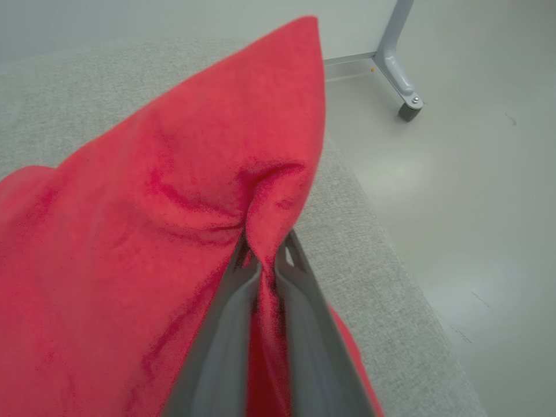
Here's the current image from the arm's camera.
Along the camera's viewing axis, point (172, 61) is 25 centimetres out.
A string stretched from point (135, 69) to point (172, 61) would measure 3 centimetres.
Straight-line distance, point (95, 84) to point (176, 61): 7 centimetres.
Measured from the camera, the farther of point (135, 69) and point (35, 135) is point (135, 69).
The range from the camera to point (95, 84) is 22 centimetres.
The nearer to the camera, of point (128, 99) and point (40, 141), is point (40, 141).
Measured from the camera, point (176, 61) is 25 centimetres away.
